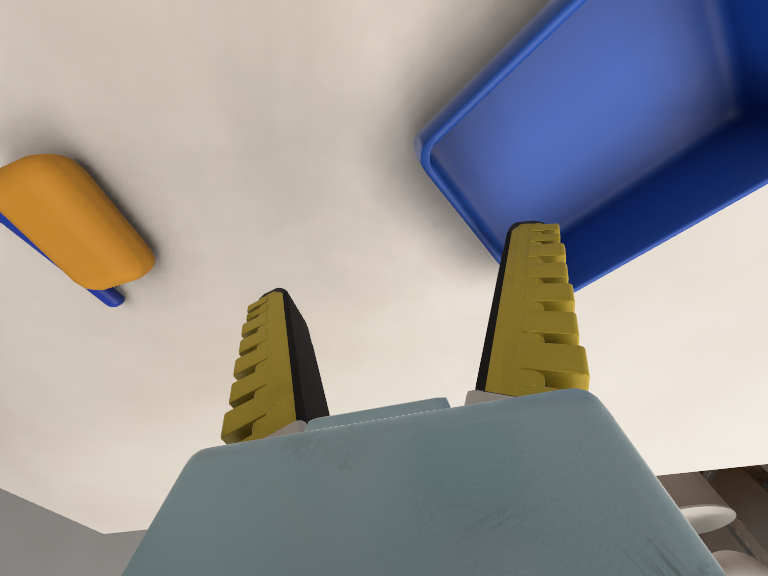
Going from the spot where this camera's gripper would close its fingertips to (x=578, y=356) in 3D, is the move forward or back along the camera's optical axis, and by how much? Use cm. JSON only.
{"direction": "back", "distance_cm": 8.0}

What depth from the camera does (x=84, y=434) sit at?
0.359 m

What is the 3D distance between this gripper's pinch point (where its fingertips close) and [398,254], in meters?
0.074

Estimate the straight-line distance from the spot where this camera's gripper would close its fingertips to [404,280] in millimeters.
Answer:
84

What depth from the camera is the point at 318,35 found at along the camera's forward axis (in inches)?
5.69

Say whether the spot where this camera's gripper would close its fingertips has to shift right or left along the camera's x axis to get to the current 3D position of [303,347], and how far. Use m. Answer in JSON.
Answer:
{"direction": "left", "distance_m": 0.039}

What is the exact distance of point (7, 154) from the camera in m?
0.179

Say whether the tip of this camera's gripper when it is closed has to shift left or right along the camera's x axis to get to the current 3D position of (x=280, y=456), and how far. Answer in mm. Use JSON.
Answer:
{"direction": "left", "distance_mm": 25}

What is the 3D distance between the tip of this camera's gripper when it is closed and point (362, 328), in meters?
0.120

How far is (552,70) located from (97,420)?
1.811 ft

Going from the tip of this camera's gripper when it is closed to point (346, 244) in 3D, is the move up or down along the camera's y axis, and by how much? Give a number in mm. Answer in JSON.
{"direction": "up", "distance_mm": 29}

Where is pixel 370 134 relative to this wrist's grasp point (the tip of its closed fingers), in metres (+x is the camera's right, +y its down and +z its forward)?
(-0.014, -0.089, 0.028)

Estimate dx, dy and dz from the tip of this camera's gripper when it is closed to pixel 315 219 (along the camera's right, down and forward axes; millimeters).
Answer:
(-54, -45, 57)

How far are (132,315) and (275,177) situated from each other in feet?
0.633

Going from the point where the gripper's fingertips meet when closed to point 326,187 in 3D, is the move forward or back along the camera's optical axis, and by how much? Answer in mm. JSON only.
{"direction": "forward", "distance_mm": 45}

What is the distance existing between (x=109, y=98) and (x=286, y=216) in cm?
11.3

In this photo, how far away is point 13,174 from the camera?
0.154 meters

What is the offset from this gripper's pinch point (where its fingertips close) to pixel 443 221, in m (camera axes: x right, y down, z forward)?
(0.036, -0.044, 0.056)

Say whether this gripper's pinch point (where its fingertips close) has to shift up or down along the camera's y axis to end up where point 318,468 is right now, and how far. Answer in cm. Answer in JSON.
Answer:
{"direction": "down", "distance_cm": 3.3}

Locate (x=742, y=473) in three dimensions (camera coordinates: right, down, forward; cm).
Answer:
(213.7, 110.6, 166.8)
